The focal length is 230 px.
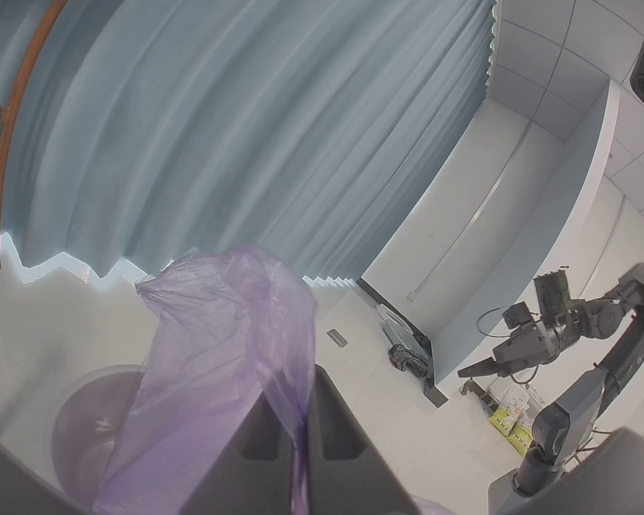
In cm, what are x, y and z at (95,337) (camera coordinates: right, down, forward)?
(-52.5, 19.9, 38.0)

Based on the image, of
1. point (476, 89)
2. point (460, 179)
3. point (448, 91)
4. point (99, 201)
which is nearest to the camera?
point (99, 201)

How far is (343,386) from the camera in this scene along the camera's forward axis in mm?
933

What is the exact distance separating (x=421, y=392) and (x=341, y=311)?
0.764 m

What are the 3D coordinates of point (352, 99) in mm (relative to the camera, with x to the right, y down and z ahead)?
(139, -638, 838)

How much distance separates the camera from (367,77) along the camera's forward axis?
81.4cm

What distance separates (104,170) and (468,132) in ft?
10.455

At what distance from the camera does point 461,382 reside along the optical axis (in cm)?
125.8

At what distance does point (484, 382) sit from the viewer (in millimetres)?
2025

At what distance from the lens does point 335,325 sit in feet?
4.606

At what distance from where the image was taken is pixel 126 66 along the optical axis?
0.974ft

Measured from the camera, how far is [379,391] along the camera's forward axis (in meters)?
1.067

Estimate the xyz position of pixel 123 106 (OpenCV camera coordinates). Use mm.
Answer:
(-442, -346, 352)

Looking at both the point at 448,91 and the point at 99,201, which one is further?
the point at 448,91

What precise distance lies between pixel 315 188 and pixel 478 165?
226.2 cm

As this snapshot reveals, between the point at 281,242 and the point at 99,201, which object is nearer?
the point at 99,201

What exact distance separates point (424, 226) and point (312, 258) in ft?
5.176

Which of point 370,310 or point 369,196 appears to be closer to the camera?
point 369,196

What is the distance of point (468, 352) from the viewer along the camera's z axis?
132.4 centimetres

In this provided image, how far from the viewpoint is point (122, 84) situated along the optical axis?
0.323 metres

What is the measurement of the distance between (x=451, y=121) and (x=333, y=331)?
198.9cm

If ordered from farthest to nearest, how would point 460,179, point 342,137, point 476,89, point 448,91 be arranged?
1. point 460,179
2. point 476,89
3. point 448,91
4. point 342,137

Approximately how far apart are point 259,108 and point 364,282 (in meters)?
2.305
